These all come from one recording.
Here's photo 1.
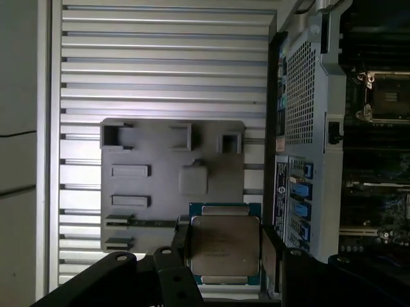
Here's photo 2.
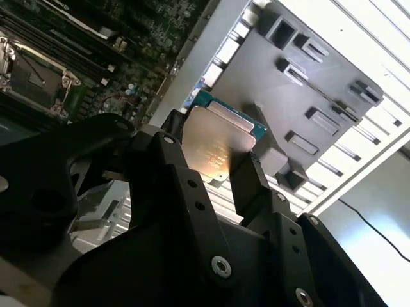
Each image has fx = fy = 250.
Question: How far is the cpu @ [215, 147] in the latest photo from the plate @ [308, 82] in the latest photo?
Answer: Roughly 27.4 centimeters.

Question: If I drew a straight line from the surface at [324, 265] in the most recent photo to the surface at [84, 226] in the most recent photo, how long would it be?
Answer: Around 27.1 centimeters, point to point.

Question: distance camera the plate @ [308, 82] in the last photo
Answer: Estimated at 35.9 centimeters.

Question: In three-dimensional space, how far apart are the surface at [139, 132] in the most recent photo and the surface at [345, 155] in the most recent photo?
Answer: That's roughly 41.9 centimeters.

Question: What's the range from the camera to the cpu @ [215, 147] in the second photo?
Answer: Roughly 14.5 centimeters from the viewpoint.

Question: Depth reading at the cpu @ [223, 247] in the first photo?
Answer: It's about 15.7 centimeters away.

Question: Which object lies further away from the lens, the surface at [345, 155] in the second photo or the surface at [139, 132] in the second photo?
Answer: My answer is the surface at [345, 155] in the second photo.

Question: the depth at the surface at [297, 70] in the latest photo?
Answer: 32.9 centimeters or so.

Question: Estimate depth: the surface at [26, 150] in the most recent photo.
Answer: Around 7.1 centimeters.

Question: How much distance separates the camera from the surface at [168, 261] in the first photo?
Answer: Looks like 10.5 centimeters.

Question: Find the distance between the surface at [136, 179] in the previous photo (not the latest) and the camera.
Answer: Roughly 38.7 centimeters from the viewpoint.

